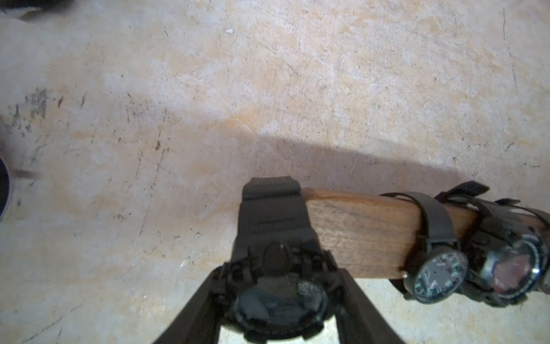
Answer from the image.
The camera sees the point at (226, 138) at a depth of 191 millimeters.
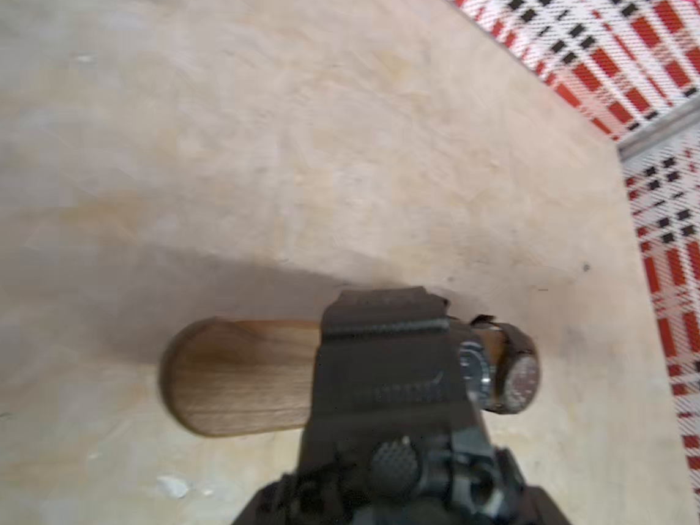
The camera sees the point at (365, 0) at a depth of 460 millimeters.
